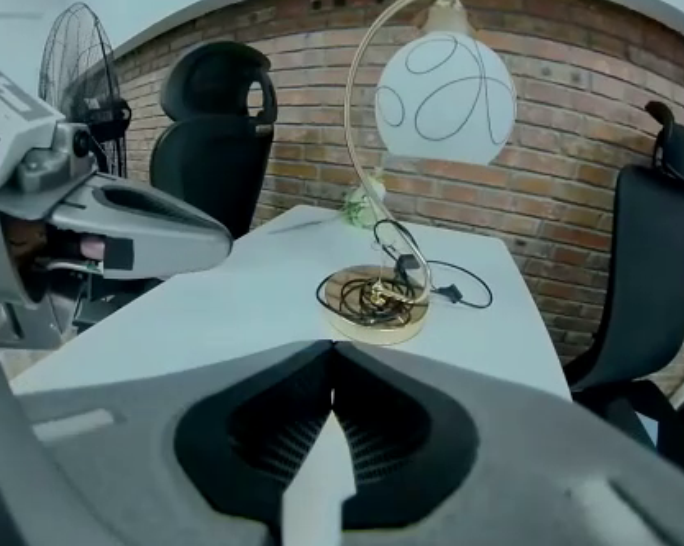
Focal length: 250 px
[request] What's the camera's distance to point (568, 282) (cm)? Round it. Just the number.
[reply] 63
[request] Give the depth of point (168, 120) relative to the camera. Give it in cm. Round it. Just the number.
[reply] 87
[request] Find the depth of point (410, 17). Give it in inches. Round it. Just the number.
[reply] 17
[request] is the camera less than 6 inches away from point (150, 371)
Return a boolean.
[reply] False
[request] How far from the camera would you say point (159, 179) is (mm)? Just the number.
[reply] 296
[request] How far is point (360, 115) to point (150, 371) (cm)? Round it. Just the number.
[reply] 73
